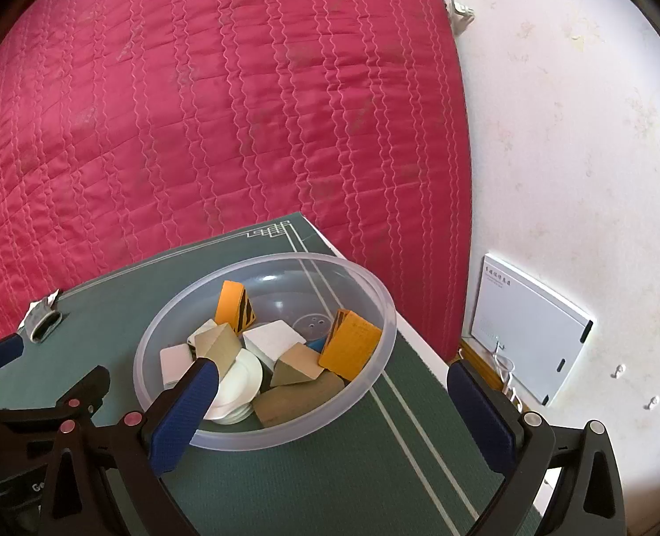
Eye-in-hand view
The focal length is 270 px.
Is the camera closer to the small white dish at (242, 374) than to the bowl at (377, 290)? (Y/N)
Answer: Y
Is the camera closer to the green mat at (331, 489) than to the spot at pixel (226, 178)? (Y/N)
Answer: Y
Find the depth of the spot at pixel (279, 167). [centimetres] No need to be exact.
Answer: The spot at pixel (279, 167) sits about 52 centimetres away.
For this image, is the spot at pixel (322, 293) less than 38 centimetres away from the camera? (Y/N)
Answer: Y
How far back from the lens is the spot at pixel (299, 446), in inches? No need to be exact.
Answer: About 6 inches from the camera.
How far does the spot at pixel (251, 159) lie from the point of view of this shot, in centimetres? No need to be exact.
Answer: Maybe 50 centimetres.
